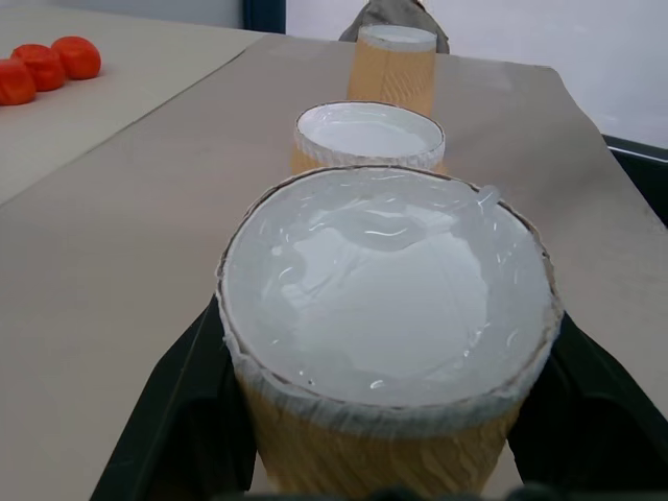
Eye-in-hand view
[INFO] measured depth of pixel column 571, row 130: 14.7 inches
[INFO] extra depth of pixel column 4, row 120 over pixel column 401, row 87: 2.1 inches
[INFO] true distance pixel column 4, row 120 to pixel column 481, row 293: 15.1 inches
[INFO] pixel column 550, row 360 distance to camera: 2.5 inches
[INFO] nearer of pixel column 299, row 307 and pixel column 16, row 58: pixel column 299, row 307
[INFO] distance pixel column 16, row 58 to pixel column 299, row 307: 16.0 inches
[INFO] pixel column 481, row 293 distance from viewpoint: 2.6 inches
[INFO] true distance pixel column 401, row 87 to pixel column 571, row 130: 8.2 inches
